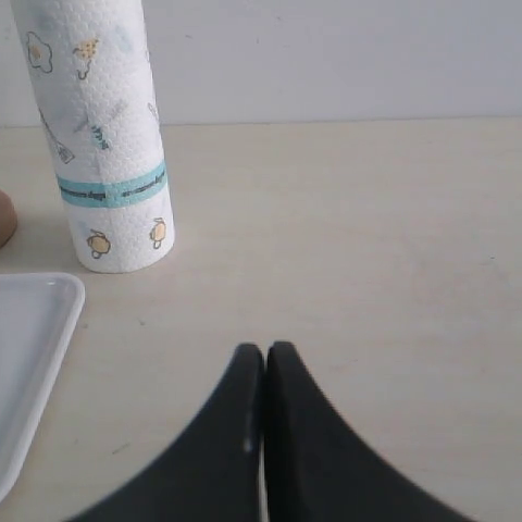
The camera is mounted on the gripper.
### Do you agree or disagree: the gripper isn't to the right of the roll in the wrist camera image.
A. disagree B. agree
A.

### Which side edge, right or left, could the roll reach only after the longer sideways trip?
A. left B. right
B.

